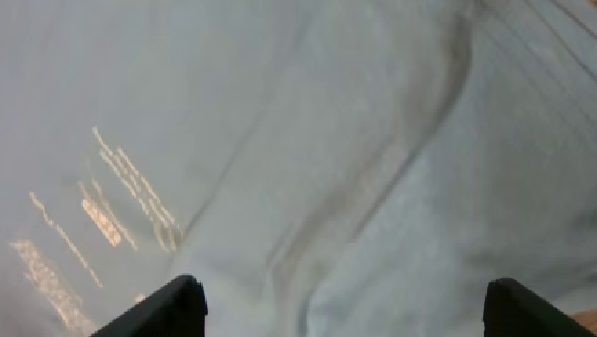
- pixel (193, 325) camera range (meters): 0.09
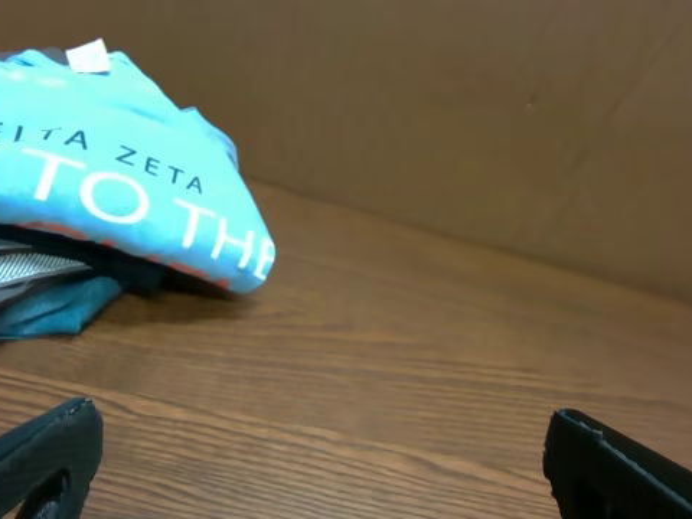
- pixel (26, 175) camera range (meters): 0.24
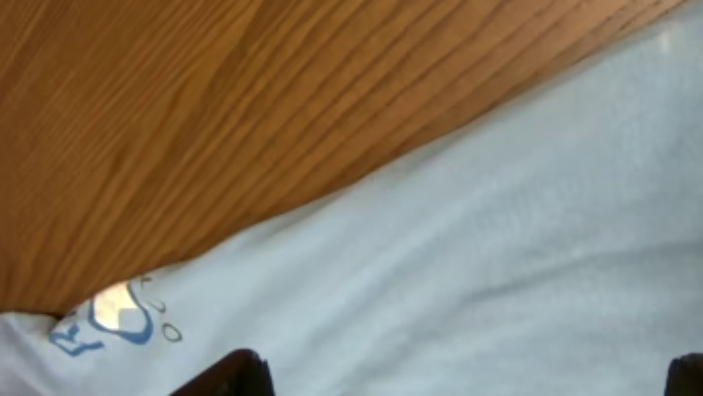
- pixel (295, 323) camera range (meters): 0.37
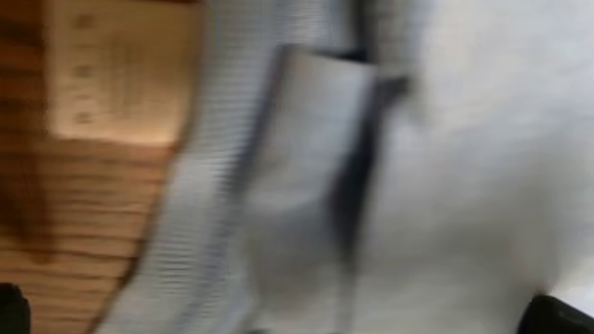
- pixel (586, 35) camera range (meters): 0.09
